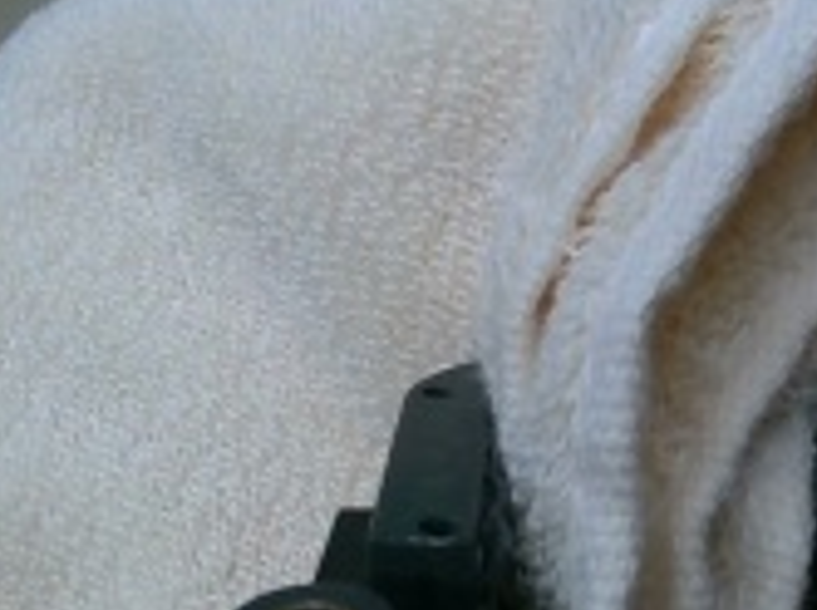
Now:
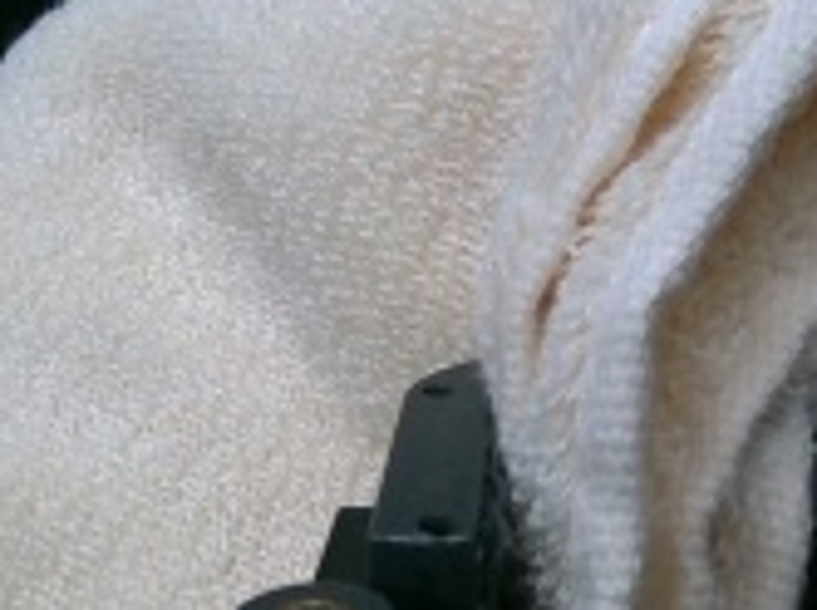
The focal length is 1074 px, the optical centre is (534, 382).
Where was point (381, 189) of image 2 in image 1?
moved
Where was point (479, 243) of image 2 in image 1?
moved
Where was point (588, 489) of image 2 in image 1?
moved
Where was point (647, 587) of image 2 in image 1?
moved
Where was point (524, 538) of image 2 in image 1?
moved
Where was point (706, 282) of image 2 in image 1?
moved
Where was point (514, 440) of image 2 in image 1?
moved
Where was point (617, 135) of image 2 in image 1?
moved
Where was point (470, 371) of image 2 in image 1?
moved
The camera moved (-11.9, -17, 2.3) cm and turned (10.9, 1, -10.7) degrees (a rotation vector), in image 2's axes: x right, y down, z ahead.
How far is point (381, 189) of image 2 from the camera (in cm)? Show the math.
Match in image 1: it moved, so can't triangulate
Estimated depth ~ 10.2 cm
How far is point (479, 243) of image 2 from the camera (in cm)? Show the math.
Match in image 1: it moved, so can't triangulate
Estimated depth ~ 9.6 cm
